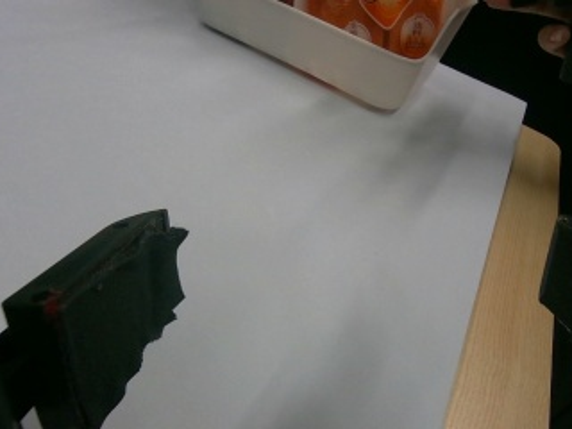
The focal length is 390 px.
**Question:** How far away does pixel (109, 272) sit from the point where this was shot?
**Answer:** 70 mm

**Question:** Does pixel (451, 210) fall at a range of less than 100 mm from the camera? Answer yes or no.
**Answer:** no

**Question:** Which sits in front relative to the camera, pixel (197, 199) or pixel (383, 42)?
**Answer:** pixel (197, 199)

